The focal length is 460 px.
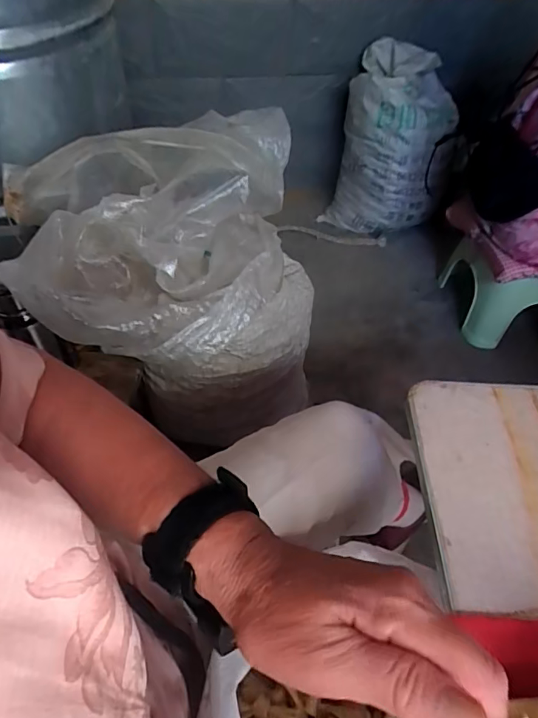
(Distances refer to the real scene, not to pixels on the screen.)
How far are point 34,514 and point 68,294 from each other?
497 millimetres

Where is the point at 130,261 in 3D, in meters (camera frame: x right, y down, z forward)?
(-0.181, -0.127, 0.606)

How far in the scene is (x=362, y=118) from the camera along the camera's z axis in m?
1.251

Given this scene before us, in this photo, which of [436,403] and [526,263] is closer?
[436,403]

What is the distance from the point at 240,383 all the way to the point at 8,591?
61.9 cm

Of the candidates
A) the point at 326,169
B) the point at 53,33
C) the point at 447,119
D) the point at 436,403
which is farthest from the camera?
the point at 326,169

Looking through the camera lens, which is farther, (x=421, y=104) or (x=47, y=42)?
(x=421, y=104)

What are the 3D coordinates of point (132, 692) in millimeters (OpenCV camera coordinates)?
(-52, 126, 176)

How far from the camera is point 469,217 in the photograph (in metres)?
1.125

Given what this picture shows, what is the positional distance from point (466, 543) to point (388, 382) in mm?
762

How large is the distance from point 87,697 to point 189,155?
81.6 cm

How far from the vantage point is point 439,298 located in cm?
127.5

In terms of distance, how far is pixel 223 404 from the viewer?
0.779 metres

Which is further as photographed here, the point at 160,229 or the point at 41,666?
the point at 160,229

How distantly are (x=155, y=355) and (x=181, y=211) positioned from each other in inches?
7.79

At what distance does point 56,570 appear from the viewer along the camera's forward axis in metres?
0.151

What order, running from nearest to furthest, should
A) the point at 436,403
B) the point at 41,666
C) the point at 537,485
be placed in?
the point at 41,666, the point at 537,485, the point at 436,403

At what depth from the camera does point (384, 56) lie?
130.7 centimetres

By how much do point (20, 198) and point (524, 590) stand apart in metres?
0.868

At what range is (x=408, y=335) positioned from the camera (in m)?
1.152

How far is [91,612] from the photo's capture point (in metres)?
0.161

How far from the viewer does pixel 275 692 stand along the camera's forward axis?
0.465 m

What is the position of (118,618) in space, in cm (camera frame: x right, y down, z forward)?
(-5.5, 9.5, 17.0)
